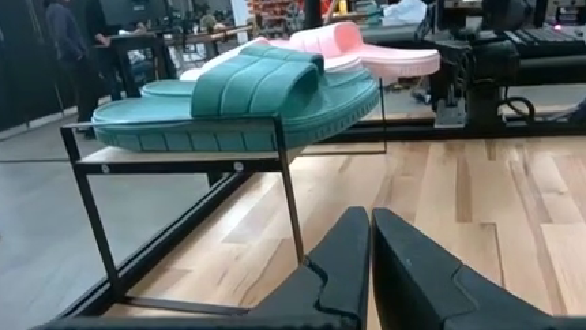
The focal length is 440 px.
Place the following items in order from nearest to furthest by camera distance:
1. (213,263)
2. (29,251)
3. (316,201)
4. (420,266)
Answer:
(420,266) → (213,263) → (316,201) → (29,251)

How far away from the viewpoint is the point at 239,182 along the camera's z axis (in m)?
0.639

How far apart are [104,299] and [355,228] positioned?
0.408 metres

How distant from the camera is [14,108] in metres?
4.447

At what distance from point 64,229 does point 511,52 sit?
8.776 ft

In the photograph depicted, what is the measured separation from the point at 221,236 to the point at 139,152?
0.154 meters

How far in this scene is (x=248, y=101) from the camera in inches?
13.20

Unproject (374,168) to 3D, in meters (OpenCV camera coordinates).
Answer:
(0.112, 0.004, 0.599)

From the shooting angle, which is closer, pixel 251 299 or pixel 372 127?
pixel 251 299

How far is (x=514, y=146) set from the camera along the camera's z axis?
576 mm

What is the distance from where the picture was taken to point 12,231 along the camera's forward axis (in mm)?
2785

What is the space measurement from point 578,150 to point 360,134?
0.320m

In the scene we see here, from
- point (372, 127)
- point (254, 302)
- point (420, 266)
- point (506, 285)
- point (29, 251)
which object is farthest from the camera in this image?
point (29, 251)

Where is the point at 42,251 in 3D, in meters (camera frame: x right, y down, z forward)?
(-1.327, 0.459, 2.473)

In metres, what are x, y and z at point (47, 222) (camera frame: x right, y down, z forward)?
(-1.496, 0.351, 2.826)

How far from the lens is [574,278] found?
335mm

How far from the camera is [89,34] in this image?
159.03 inches

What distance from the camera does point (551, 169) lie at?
1.627 feet

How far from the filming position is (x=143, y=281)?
1.529 ft

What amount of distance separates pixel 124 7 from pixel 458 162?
4.106 metres

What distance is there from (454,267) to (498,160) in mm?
534

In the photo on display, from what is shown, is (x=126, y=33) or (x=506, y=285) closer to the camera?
(x=506, y=285)

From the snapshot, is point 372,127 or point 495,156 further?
point 372,127
